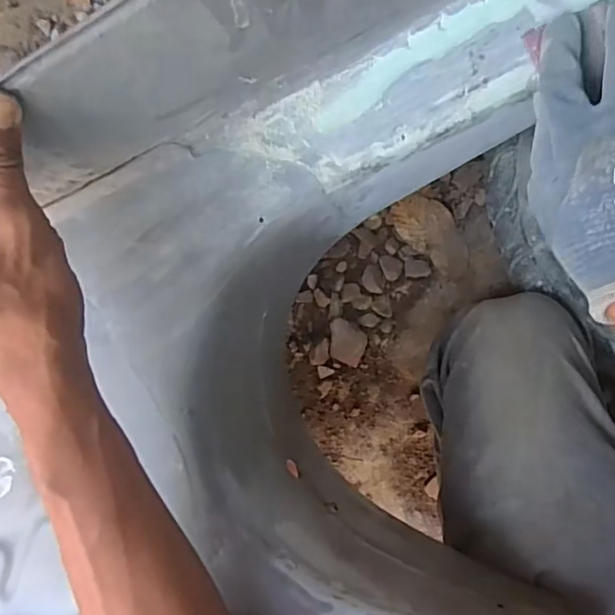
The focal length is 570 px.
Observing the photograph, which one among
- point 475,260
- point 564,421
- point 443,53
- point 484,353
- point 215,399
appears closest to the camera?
point 443,53

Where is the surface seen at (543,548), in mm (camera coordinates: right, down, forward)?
(188, 191, 446)

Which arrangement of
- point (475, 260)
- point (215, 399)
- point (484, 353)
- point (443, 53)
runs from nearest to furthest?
1. point (443, 53)
2. point (215, 399)
3. point (484, 353)
4. point (475, 260)

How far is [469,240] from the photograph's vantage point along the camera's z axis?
27.68 inches

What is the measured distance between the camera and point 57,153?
0.337 m

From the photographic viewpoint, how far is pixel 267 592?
1.184 ft

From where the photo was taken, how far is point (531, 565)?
1.465ft

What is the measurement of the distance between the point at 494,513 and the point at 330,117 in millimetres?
347

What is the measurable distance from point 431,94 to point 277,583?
1.075 ft

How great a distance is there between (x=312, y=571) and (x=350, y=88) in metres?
0.316

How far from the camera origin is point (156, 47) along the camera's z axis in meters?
0.286

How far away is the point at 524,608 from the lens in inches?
16.08

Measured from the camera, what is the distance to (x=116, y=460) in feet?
1.001

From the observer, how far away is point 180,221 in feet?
1.282

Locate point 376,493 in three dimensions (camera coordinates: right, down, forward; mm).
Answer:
(90, 238, 734)

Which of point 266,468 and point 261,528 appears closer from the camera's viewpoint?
point 261,528

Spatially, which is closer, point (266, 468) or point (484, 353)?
point (266, 468)

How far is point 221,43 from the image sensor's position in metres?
0.300

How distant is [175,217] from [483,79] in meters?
0.224

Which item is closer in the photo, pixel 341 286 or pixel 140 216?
pixel 140 216

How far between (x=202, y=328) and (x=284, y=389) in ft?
0.395

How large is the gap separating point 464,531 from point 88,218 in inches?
15.42

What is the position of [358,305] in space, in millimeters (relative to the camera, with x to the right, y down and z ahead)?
(67, -3, 736)
